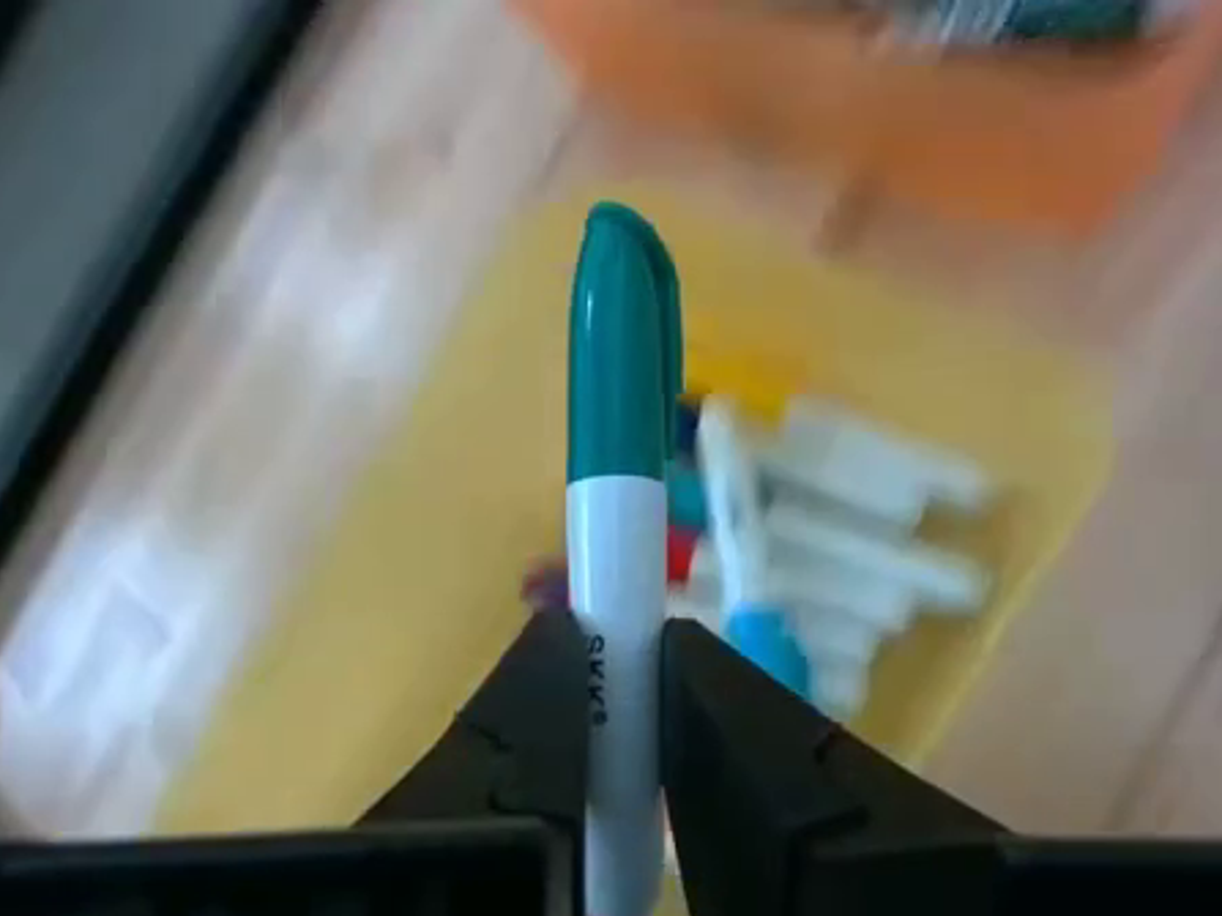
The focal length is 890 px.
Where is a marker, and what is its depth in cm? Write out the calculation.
Location: (621, 411)
Edge pixels: (568, 562), (661, 564)
Span in pixels = √((661 − 568)² + (564 − 562)²) = 93 px
True span ≈ 1.1 cm
Distance from the camera = focal length × true span ÷ span in pixels = 890 × 1.1 ÷ 93 = 10.5 cm
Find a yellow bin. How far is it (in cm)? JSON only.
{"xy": [354, 602], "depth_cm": 26.9}
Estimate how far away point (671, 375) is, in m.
0.116
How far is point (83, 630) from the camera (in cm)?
32.1
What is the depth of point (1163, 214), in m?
0.204
